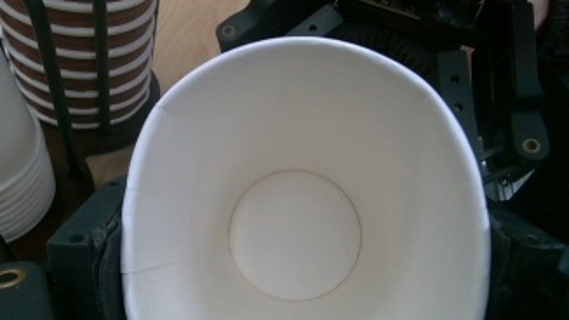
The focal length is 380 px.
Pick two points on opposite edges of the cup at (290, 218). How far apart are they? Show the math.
Physical size ≈ 6.6 cm
Opposite edges: (122, 218), (486, 218)
Size in pixels = 486 − 122 = 364 px
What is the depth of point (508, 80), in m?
0.126
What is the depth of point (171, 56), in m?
0.330
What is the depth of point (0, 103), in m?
0.151
